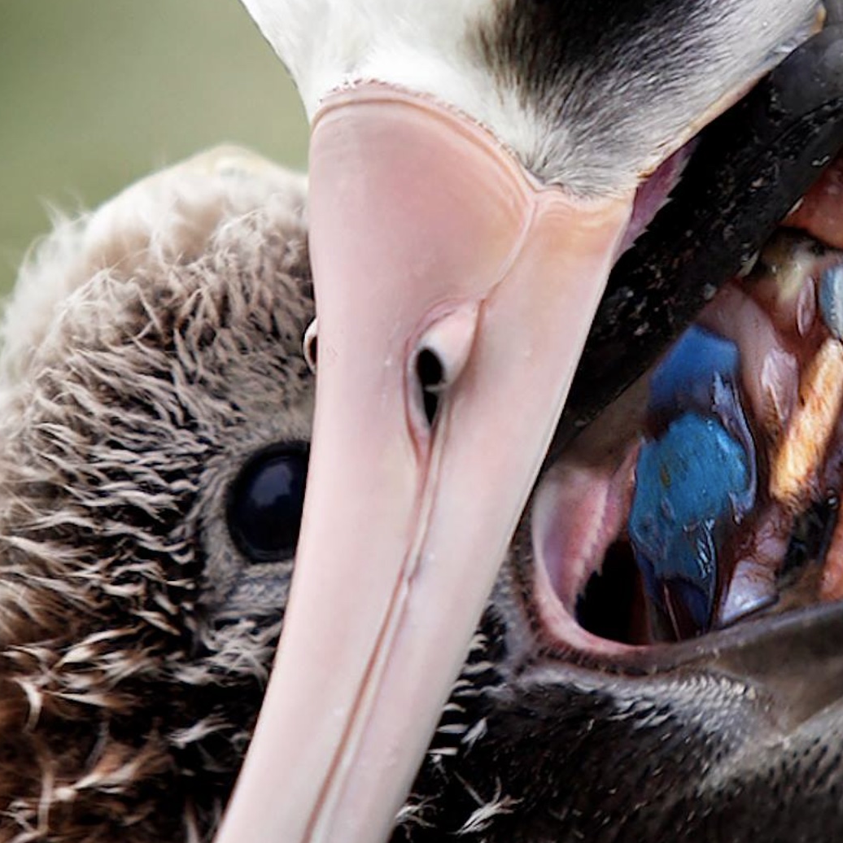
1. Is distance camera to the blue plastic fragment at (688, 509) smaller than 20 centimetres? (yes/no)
no
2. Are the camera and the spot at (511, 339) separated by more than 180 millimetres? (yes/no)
yes
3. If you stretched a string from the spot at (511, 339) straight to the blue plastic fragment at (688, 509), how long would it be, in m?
Around 0.046 metres.
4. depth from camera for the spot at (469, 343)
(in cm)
32.5 centimetres or so.
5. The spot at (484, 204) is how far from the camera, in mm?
It's about 330 millimetres away.
